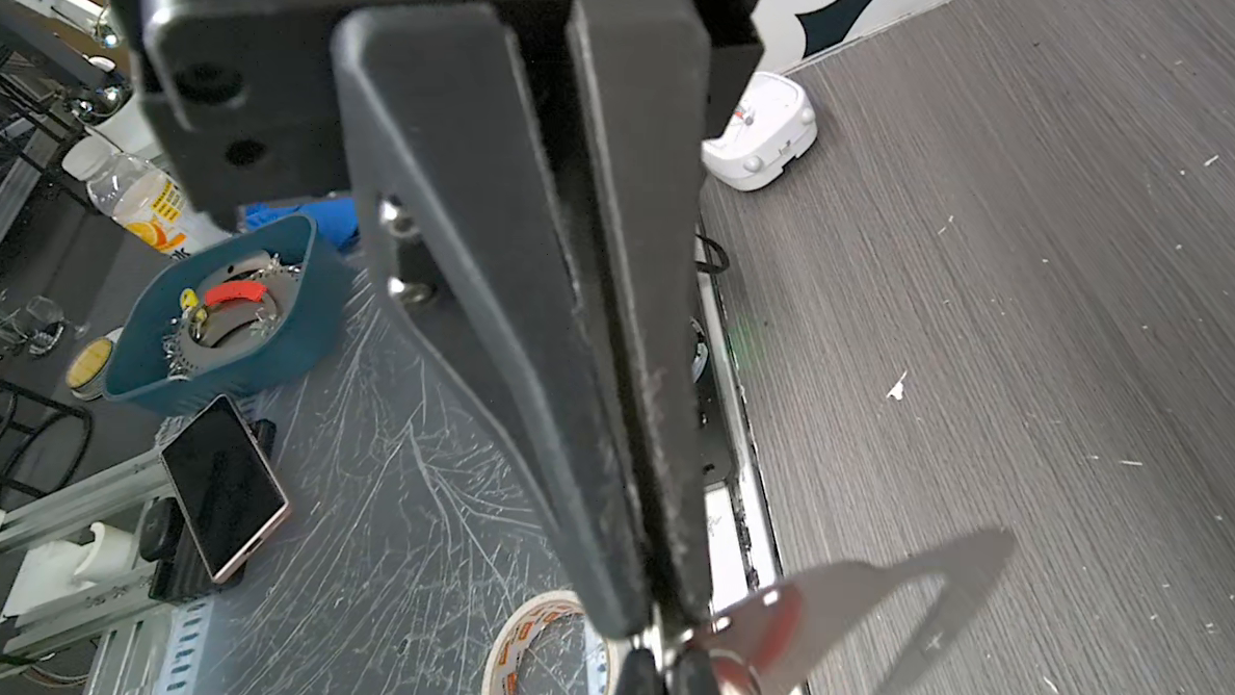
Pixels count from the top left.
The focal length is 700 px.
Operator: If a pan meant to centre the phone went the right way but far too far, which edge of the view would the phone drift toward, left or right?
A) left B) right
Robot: B)
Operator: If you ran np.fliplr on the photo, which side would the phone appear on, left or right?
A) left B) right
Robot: B)
